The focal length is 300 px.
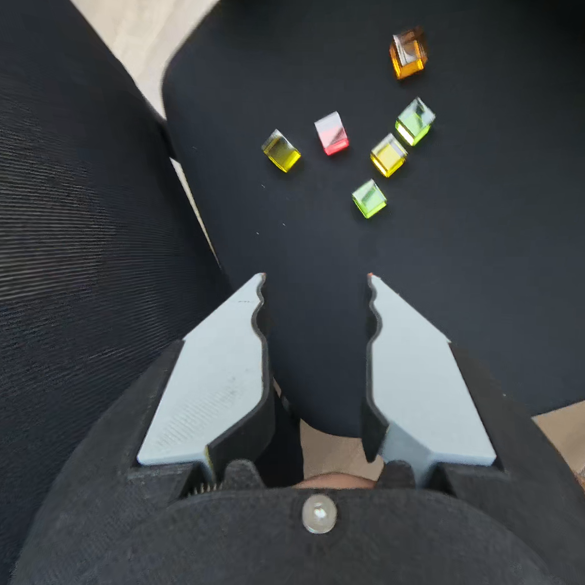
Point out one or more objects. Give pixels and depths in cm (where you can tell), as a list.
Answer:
- small clear green plastic cube [369, 198]
- black padded chair seat [502, 258]: 28.1 cm

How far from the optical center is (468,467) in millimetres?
56

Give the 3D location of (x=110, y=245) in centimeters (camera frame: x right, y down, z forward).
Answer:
(-10.2, -2.6, 18.2)

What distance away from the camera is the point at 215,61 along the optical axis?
0.322m

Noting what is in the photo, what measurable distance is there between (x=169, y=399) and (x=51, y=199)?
140mm

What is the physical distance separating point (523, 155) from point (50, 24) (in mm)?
370

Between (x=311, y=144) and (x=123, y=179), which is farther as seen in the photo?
(x=311, y=144)

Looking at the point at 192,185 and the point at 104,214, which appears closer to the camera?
the point at 104,214

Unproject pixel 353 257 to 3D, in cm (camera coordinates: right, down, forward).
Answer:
(6.7, -3.6, 31.8)

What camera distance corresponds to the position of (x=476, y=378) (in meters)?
0.075

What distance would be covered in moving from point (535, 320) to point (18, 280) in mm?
382

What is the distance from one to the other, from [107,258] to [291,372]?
0.231 m

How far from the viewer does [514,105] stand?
268 millimetres

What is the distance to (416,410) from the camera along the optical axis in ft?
0.224

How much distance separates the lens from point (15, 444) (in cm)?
11.8

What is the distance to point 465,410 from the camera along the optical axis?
67 millimetres

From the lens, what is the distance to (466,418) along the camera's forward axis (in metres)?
0.065

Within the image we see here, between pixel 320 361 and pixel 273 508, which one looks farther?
pixel 320 361
